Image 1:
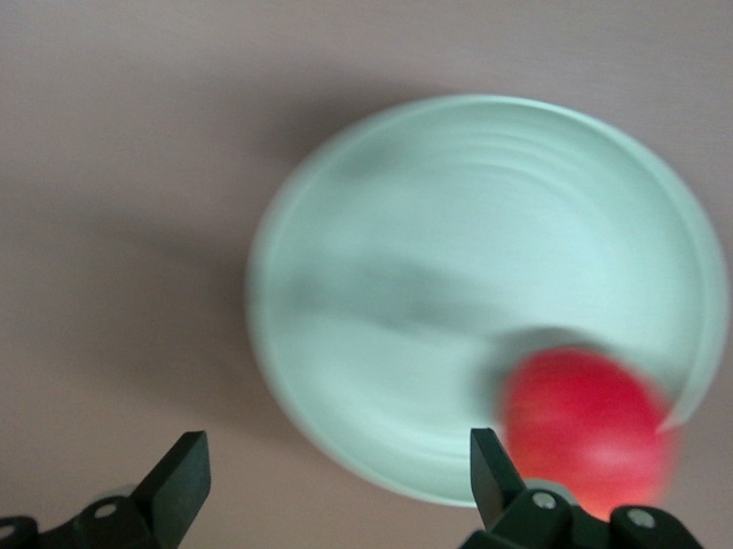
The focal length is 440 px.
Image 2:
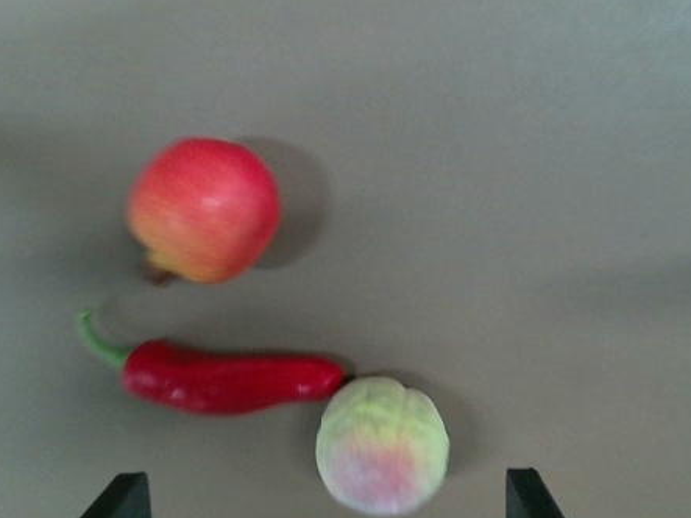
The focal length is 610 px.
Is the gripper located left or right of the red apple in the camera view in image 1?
left
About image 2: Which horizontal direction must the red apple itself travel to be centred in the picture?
right
